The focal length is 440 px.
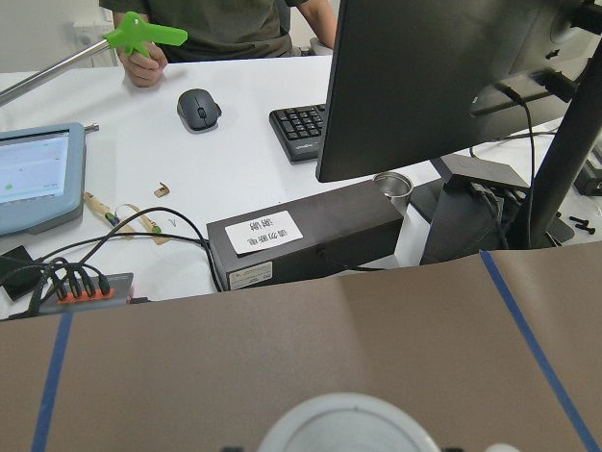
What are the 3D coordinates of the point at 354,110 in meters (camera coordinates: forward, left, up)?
(0.418, -0.050, 0.109)

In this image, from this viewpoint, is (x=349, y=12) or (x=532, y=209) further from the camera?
(x=532, y=209)

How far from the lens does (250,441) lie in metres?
0.325

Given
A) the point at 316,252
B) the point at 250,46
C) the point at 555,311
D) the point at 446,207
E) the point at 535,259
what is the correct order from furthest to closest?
the point at 250,46 → the point at 446,207 → the point at 316,252 → the point at 535,259 → the point at 555,311

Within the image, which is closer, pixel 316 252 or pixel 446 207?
pixel 316 252

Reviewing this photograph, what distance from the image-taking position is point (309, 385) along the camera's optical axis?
1.168ft

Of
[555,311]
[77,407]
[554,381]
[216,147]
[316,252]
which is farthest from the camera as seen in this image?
[216,147]

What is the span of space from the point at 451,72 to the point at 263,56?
0.852m

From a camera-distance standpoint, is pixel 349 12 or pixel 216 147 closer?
pixel 349 12

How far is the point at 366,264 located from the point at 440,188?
0.196 metres

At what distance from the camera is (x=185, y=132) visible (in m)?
0.773

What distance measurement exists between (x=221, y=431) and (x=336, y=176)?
0.890 ft

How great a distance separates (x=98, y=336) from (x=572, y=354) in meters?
0.408

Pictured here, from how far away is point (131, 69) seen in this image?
2.722ft

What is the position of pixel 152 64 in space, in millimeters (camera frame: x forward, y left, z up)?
(825, 276, 299)

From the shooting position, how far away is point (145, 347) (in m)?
0.374

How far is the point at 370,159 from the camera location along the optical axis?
0.477 meters

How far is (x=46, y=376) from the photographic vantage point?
354 mm

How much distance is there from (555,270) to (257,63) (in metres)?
0.739

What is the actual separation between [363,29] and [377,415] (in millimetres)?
292

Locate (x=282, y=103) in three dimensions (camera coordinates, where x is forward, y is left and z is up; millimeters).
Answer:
(853, 36, 236)

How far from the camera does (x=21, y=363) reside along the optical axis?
36.1cm

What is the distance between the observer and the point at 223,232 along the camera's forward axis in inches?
20.47
